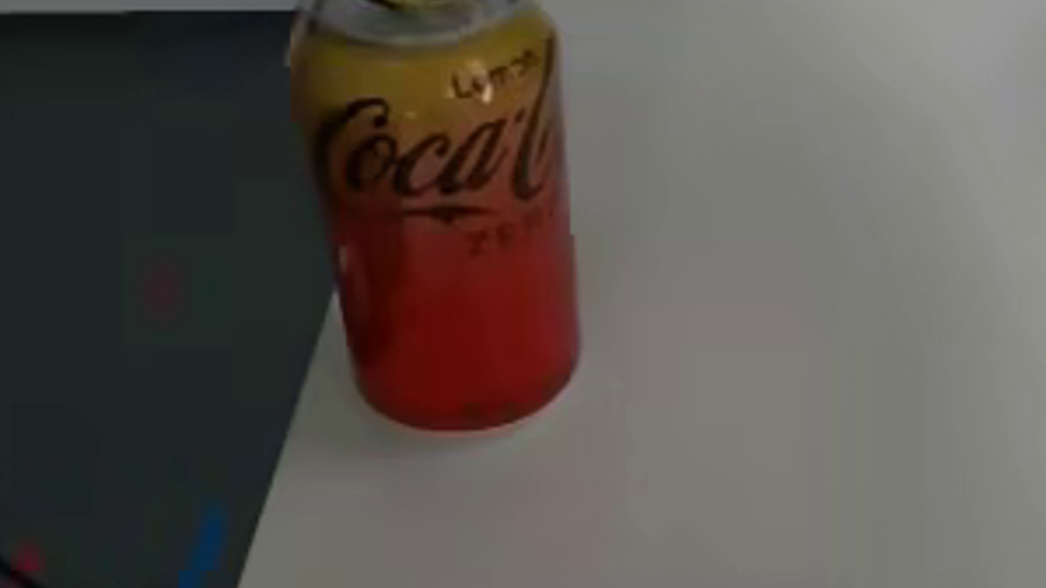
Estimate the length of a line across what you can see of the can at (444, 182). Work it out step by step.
True span: about 5.9 cm
Edges: (321, 192), (565, 174)
Span in pixels = sqrt((565 - 321)^2 + (192 - 174)^2) = 245 px
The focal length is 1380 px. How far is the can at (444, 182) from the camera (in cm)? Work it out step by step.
Depth = focal length * true span / span in pixels = 1380 * 5.9 / 245 = 33.2 cm
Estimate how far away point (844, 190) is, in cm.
47.3
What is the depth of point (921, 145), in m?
0.498
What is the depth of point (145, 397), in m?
1.566
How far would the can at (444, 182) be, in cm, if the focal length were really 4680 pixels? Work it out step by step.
Depth = focal length * true span / span in pixels = 4680 * 5.9 / 245 = 112.7 cm
